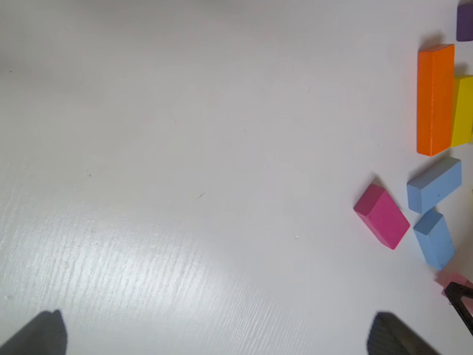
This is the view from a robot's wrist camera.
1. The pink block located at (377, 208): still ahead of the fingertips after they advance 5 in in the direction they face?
yes
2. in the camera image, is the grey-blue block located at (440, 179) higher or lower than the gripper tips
higher
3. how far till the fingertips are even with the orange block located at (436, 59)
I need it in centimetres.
about 20.5 cm
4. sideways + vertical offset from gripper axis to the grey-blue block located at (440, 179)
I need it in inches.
8.4 in right, 2.9 in down
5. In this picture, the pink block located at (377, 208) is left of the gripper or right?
right
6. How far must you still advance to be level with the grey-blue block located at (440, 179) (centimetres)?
about 19.6 cm
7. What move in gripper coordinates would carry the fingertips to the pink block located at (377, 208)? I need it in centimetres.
13.8 cm right, 7.8 cm down, 16.0 cm forward
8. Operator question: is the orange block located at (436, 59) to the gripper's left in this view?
no
